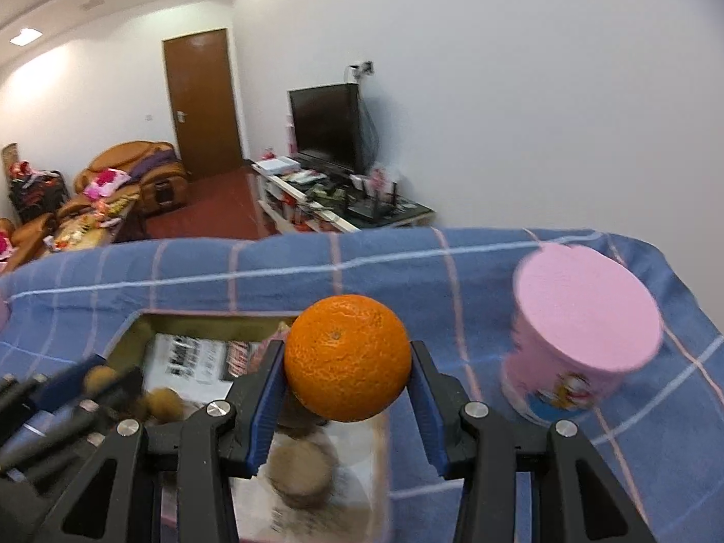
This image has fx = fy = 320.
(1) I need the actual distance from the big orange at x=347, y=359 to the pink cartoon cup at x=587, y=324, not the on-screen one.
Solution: Best guess: 5in.
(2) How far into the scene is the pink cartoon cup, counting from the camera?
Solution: Looks like 5in.
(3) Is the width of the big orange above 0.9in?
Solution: yes
